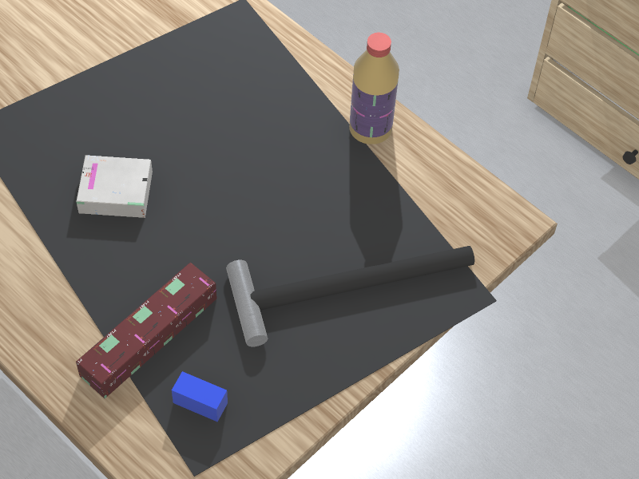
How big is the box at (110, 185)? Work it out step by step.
Real span ≈ 8.8 cm
Edge pixels: (80, 184), (148, 188)
Span in the image = √((148 - 80)² + (188 - 184)²) = 68 px
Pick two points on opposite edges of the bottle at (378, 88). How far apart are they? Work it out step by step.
Real span ≈ 5.6 cm
Edge pixels: (352, 86), (396, 90)
Span in the image = √((396 - 352)² + (90 - 86)²) = 44 px
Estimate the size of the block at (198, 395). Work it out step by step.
Real span ≈ 6.4 cm
Edge pixels: (174, 385), (225, 407)
Span in the image = √((225 - 174)² + (407 - 385)²) = 56 px
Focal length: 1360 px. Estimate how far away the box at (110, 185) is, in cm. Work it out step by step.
Distance from the camera = focal length · real span / span in the image = 1360 · 8.8 / 68 = 176.0 cm
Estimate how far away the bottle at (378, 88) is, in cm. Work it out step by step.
Distance from the camera = focal length · real span / span in the image = 1360 · 5.6 / 44 = 173.1 cm
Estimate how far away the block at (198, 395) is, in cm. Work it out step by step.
Distance from the camera = focal length · real span / span in the image = 1360 · 6.4 / 56 = 155.4 cm
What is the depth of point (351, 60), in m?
2.91
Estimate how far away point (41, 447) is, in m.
2.40
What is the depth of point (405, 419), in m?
2.45
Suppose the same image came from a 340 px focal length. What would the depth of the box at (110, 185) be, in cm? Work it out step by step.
Distance from the camera = focal length · real span / span in the image = 340 · 8.8 / 68 = 44.0 cm
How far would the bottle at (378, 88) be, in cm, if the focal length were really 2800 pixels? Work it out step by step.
Distance from the camera = focal length · real span / span in the image = 2800 · 5.6 / 44 = 356.4 cm
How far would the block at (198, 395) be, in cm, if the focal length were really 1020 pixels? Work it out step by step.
Distance from the camera = focal length · real span / span in the image = 1020 · 6.4 / 56 = 116.6 cm
